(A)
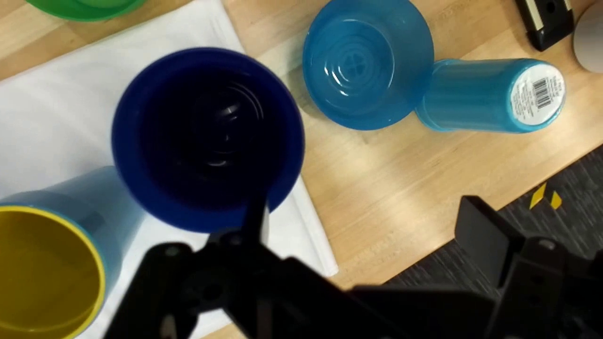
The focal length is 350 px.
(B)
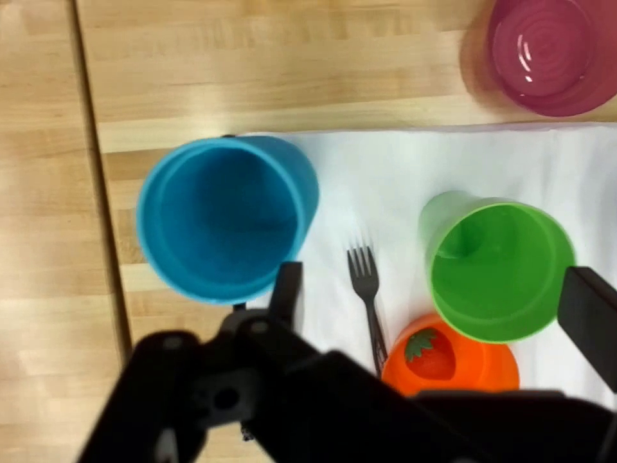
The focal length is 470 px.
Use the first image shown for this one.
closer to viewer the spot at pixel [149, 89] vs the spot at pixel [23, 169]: The spot at pixel [149, 89].
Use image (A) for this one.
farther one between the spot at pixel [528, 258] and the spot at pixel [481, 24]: The spot at pixel [481, 24].
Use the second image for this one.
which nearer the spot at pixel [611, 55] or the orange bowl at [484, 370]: The spot at pixel [611, 55].
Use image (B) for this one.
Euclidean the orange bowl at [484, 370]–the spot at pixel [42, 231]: 44 centimetres.
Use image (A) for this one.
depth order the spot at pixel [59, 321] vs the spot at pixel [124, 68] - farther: The spot at pixel [124, 68].
